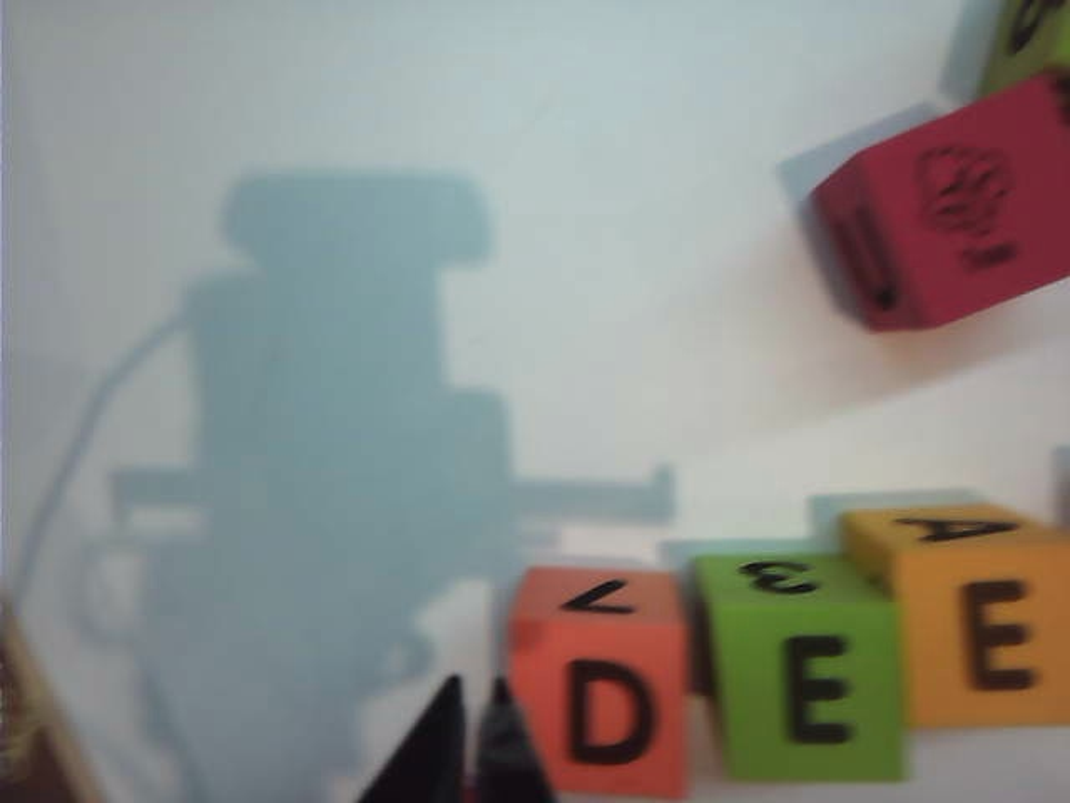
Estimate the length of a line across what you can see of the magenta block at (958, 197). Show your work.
Physical span ≈ 4.9 cm
Opposite edges: (926, 123), (1003, 299)
Span in the image = √((1003 − 926)² + (299 − 123)²) = 192 px
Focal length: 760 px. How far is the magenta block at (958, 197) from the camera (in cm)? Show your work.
Distance from the camera = focal length × physical span ÷ span in the image = 760 × 4.9 ÷ 192 = 19.4 cm
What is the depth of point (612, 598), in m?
0.23
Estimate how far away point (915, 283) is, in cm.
19.8
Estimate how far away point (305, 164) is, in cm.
26.3
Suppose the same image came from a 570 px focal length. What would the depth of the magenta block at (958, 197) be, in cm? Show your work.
Distance from the camera = focal length × physical span ÷ span in the image = 570 × 4.9 ÷ 192 = 14.5 cm
